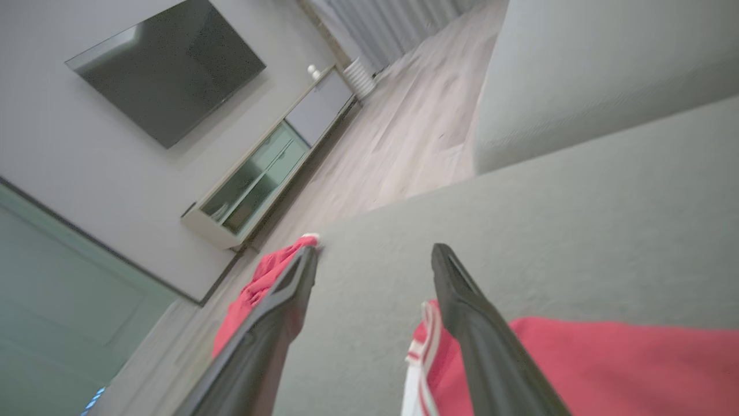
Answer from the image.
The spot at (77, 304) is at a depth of 196 cm.
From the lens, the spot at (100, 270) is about 207 cm away.
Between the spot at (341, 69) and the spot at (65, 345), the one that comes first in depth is the spot at (65, 345).
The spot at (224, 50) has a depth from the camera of 226 cm.
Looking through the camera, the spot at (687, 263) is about 16 cm away.
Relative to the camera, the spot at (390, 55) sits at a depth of 356 cm.
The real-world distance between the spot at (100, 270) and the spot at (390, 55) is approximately 371 cm.
